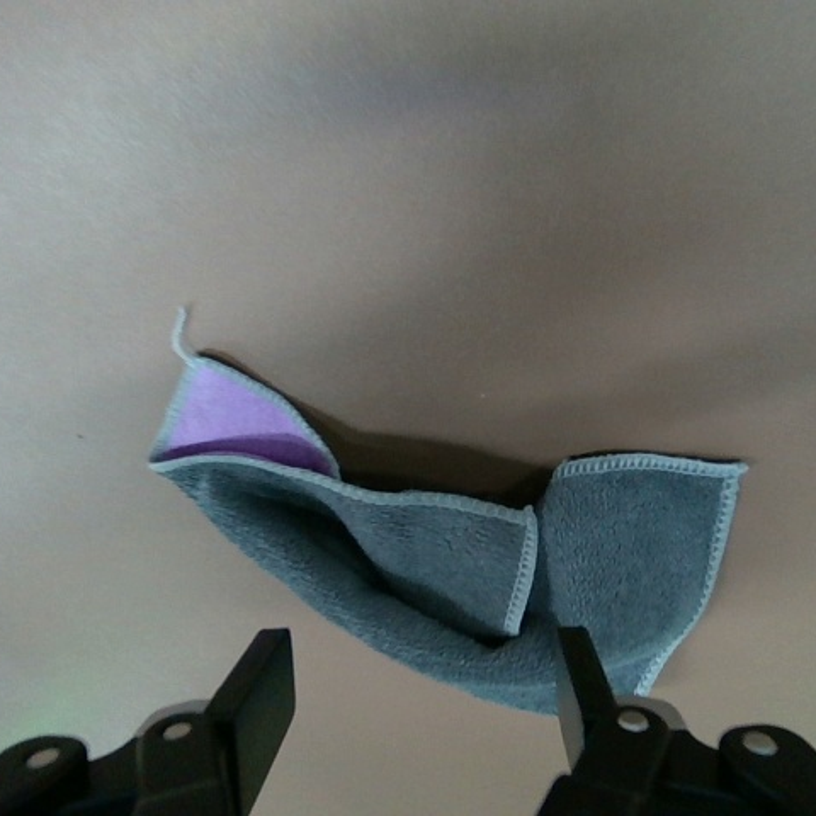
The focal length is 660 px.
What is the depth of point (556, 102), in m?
0.17
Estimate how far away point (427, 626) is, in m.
0.24
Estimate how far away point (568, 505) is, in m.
0.23
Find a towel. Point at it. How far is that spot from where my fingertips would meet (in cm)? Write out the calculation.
Where the fingertips would meet: pixel (425, 650), depth ≈ 16.4 cm
Towel: pixel (458, 585), depth ≈ 24.3 cm
Ahead = object depth − fingertip depth = 24.3 − 16.4 = 7.9 cm
Right of the fingertips ≈ 0.7 cm
Down from the fingertips ≈ 0.5 cm
Distance = √(ahead² + right² + down²) = √(7.9² + 0.7² + 0.5²) = 7.9 cm
